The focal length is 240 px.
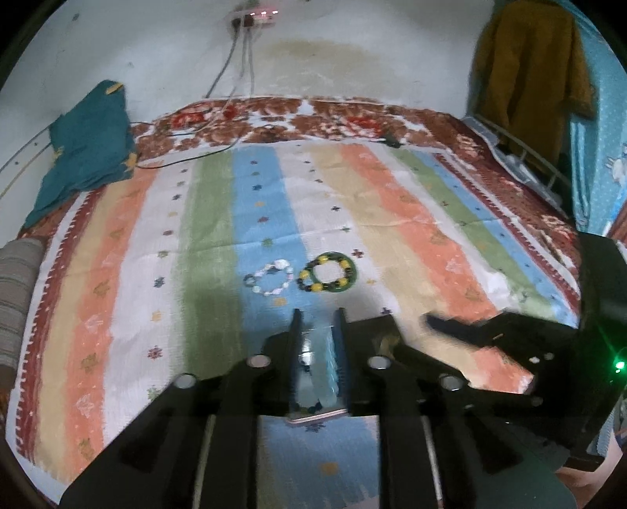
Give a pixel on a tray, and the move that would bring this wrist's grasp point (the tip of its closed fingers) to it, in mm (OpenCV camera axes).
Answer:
[317, 416], offset (0, 103, 47)

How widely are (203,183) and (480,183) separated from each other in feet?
2.979

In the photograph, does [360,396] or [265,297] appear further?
[265,297]

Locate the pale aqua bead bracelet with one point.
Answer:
[327, 368]

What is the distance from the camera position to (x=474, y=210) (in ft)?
1.886

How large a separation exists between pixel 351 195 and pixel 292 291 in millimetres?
276

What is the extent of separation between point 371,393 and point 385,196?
516 mm

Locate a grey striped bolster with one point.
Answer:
(15, 289)

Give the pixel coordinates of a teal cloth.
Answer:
(84,148)

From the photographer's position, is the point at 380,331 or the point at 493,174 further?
the point at 493,174

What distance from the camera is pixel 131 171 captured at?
1.703 ft

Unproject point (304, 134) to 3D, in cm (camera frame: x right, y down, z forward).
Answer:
(-4.5, -41.2, 72.3)

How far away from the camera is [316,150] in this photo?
65.6cm

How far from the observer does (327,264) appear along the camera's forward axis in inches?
14.98

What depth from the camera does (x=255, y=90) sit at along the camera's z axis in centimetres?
76.5

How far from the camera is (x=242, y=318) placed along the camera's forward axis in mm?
303

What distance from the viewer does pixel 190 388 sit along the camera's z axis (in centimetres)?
6.0

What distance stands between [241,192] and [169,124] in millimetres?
566

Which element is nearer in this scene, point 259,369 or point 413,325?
point 259,369

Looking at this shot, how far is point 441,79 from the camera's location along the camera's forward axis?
2.748ft

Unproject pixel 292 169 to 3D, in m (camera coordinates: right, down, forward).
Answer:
(-0.063, -0.220, 0.568)
